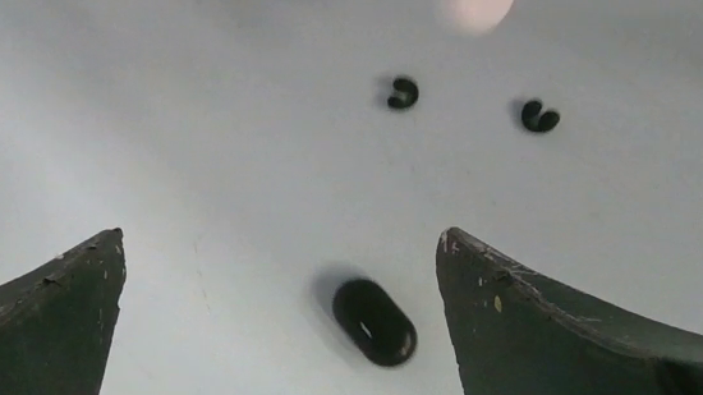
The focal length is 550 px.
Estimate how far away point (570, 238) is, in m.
0.387
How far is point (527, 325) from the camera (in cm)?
9.3
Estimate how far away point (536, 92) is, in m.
0.415
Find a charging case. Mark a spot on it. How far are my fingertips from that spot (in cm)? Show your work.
Where the fingertips would meet: at (279, 242), depth: about 14.9 cm
Charging case: at (373, 320), depth: about 37.1 cm
Ahead = object depth - fingertip depth = 37.1 - 14.9 = 22.2 cm
Right of the fingertips: about 6.1 cm
Down from the fingertips: about 8.1 cm
Total distance = sqrt(ahead^2 + right^2 + down^2) = sqrt(22.2^2 + 6.1^2 + 8.1^2) = 24.4 cm
